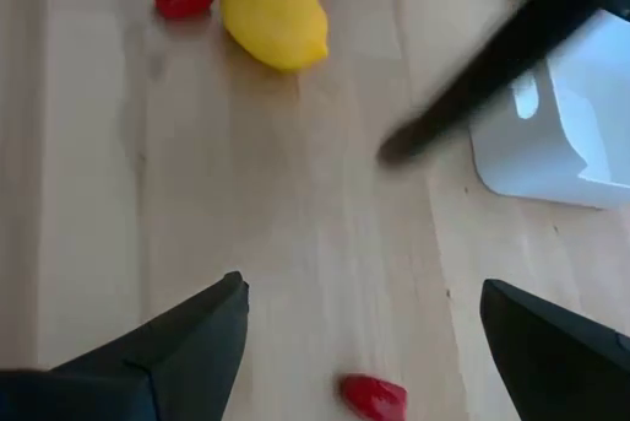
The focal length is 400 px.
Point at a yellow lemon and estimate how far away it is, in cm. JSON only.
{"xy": [277, 28], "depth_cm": 23.3}
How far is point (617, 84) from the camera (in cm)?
38.6
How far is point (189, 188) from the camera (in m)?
0.217
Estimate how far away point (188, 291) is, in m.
0.203
